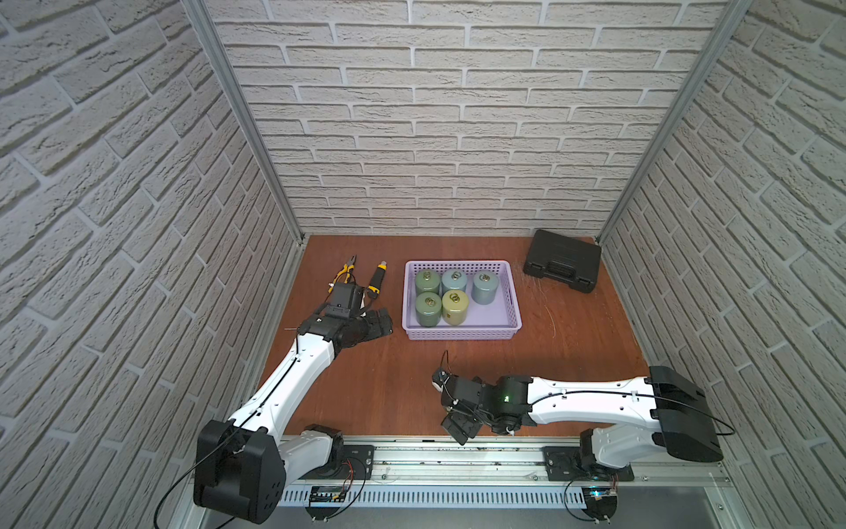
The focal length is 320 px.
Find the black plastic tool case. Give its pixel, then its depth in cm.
(576, 262), 108.6 cm
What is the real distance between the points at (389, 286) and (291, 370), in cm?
60.3
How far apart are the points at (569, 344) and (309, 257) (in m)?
0.929
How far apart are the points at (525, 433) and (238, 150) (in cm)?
108.3
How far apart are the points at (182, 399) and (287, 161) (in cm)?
71.2
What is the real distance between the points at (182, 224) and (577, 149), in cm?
106.7
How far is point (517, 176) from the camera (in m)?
1.063
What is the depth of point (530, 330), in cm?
98.7
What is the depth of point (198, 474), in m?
0.402
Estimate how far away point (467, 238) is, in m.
1.237
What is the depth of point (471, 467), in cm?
76.0
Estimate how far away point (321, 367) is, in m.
0.544
